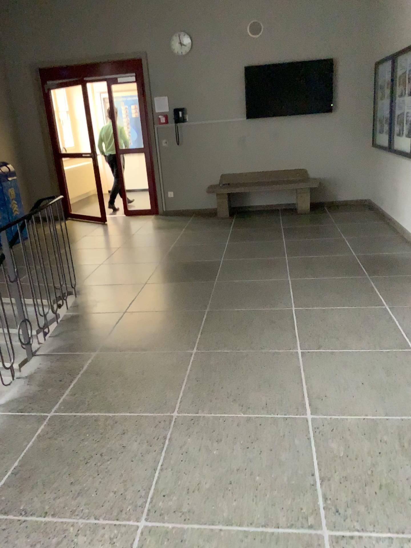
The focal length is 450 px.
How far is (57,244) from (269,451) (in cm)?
259

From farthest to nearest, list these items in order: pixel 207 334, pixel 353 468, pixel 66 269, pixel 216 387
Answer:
pixel 66 269
pixel 207 334
pixel 216 387
pixel 353 468

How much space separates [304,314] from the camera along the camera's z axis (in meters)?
3.43

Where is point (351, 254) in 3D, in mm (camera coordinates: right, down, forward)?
(1529, -138, 4742)

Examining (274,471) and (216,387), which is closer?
(274,471)

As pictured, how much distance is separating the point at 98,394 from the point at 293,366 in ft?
3.81

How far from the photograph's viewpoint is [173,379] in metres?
2.72

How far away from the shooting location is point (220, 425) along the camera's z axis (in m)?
2.26

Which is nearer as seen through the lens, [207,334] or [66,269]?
[207,334]

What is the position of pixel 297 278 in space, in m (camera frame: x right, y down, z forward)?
(0.86, 0.10, 4.20)

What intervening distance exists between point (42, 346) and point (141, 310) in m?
0.83

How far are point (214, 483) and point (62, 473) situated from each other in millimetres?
689

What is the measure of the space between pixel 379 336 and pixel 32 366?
231cm

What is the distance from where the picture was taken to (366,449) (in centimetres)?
202

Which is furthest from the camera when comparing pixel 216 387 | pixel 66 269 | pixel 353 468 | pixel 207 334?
pixel 66 269

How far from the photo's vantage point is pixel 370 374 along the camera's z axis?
2596 millimetres

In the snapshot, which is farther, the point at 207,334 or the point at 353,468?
the point at 207,334

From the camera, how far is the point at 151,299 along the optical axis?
396cm

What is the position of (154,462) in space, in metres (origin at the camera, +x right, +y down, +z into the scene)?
(-0.23, 0.88, 2.05)

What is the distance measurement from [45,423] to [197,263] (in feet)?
8.82

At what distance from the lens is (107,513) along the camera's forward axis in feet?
5.90

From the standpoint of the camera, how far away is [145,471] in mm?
2004

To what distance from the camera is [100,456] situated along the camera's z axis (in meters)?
2.12
